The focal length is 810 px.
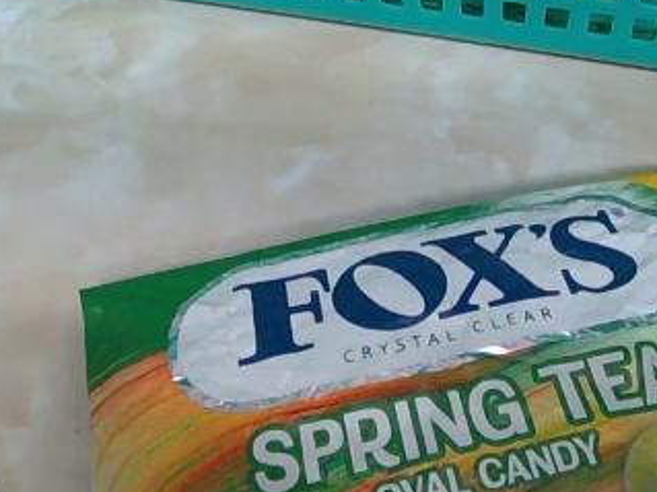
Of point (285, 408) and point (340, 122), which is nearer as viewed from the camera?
point (285, 408)

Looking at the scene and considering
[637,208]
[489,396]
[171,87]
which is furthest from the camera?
[171,87]

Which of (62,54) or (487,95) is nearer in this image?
(487,95)

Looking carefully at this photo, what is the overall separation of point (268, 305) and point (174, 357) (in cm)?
2.0

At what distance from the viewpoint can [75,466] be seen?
0.166m

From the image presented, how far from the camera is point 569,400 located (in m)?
0.135

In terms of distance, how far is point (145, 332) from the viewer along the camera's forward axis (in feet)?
0.522

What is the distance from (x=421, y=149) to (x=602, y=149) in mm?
45

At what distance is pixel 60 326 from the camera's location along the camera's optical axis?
0.185m

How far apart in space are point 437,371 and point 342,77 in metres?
0.105

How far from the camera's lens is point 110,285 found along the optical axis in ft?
0.560

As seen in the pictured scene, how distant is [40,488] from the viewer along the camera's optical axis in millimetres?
165

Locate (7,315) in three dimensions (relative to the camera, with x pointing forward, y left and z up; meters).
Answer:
(0.188, 0.072, -0.015)

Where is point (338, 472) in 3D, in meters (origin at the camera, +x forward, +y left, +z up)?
(0.133, -0.002, -0.036)

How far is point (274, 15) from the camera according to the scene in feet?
0.776

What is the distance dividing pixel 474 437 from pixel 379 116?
102 millimetres

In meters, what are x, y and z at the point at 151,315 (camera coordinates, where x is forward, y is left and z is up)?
(0.162, 0.034, -0.013)

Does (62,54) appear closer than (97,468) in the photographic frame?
No

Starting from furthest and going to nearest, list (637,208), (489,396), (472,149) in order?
1. (472,149)
2. (637,208)
3. (489,396)

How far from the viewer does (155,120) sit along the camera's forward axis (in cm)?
21.8

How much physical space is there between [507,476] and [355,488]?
24 mm

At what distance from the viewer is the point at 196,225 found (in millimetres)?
197

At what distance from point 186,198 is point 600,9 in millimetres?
111
